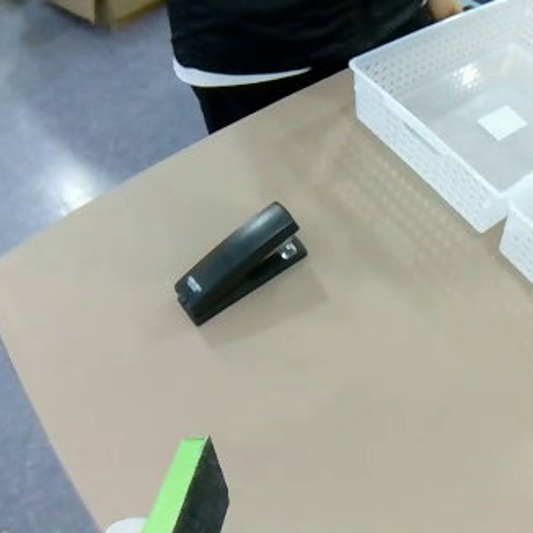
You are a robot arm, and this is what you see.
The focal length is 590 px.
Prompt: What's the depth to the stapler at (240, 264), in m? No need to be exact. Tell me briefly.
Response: From the lens, the stapler at (240, 264) is about 0.47 meters away.

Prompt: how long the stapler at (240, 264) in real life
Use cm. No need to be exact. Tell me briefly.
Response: Taking its longest dimension, the stapler at (240, 264) measures about 12 centimeters.

